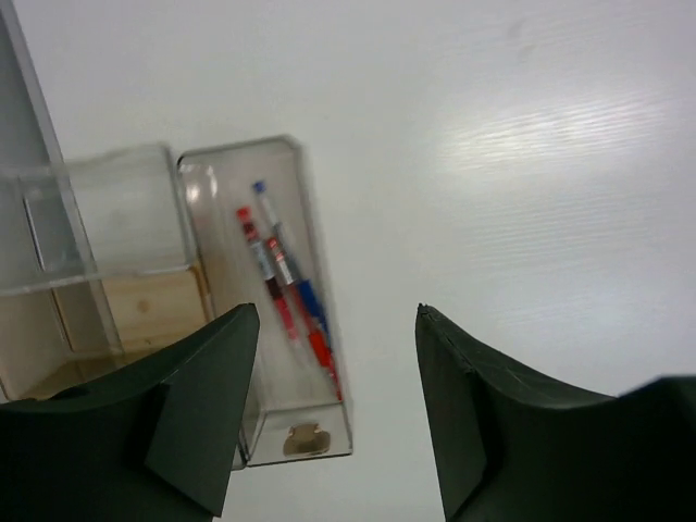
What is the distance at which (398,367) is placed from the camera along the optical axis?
14.17 inches

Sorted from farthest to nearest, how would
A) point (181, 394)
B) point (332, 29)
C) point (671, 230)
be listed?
point (671, 230) → point (332, 29) → point (181, 394)

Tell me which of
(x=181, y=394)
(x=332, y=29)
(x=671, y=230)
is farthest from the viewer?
(x=671, y=230)

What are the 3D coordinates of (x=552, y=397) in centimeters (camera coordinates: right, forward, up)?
(3.2, 6.7, -2.1)

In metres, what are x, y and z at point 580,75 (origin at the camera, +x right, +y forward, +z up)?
(0.163, 0.302, 0.133)

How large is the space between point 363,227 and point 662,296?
0.247 meters

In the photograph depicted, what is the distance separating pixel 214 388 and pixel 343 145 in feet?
0.800

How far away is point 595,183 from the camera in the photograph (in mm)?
320

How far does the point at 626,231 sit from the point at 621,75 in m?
0.114

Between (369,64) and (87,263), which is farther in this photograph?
(87,263)

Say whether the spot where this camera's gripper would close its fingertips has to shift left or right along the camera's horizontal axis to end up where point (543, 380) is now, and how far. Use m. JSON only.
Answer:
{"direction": "right", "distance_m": 0.043}

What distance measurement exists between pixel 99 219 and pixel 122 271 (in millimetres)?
45

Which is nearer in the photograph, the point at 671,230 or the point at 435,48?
the point at 435,48

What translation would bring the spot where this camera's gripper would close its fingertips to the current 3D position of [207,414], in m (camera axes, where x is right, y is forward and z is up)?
(-0.028, -0.047, -0.019)

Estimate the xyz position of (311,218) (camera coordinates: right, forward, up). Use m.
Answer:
(-0.031, 0.331, 0.034)

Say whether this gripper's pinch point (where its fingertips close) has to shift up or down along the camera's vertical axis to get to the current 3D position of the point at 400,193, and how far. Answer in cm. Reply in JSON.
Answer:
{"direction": "up", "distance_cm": 7.1}

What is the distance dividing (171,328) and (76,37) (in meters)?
0.229

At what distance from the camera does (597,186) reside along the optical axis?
320mm

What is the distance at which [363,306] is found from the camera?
0.348 m

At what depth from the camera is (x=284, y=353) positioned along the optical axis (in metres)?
0.356

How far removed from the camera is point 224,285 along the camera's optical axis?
33.5 cm

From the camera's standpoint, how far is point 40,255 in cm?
34.1

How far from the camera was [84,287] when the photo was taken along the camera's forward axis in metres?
0.349

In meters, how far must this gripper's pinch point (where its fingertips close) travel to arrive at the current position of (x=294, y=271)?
0.193

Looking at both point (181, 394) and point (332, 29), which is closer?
point (181, 394)

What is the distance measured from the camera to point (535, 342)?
1.152 ft

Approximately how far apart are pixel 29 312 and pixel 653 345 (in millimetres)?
498
